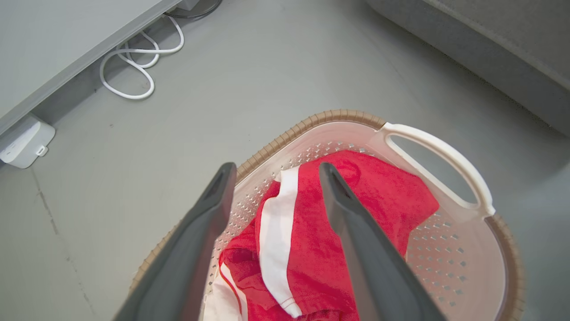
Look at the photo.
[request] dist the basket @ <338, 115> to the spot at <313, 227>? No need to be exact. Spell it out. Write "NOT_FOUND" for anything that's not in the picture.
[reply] twelve centimetres
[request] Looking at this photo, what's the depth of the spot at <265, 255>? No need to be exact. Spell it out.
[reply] twenty-three centimetres
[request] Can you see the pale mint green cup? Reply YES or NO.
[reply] NO
